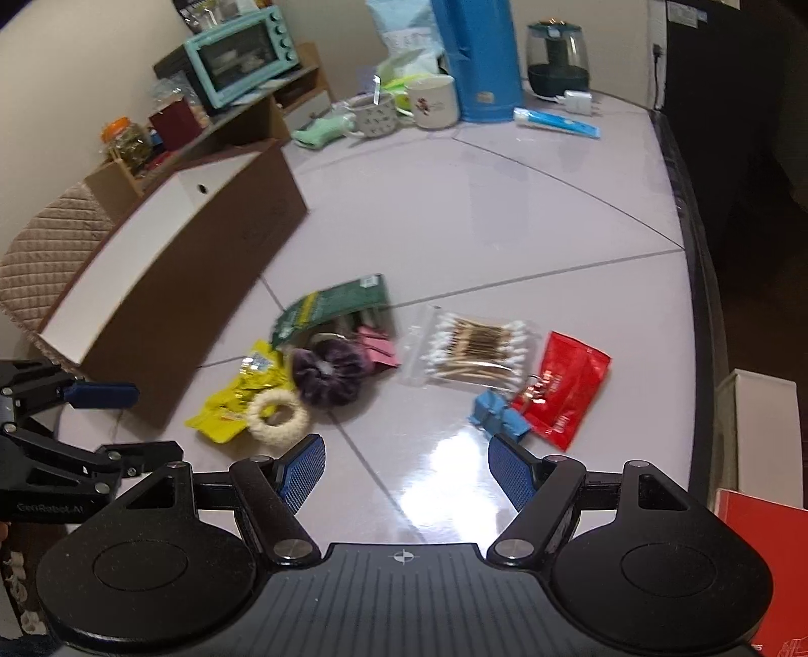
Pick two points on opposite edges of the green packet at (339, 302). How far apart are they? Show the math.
True span ≈ 11.1 cm
Opposite edges: (273, 328), (385, 285)
Span in the image = √((385 − 273)² + (328 − 285)²) = 120 px
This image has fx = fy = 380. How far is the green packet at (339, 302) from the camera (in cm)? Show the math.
Distance from the camera = focal length × true span / span in the image = 380 × 11.1 / 120 = 35.1 cm
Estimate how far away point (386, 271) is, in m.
0.377
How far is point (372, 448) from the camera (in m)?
0.272
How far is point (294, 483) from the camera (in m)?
0.103
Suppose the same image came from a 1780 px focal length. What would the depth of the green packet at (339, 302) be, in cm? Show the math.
Distance from the camera = focal length × true span / span in the image = 1780 × 11.1 / 120 = 164.7 cm
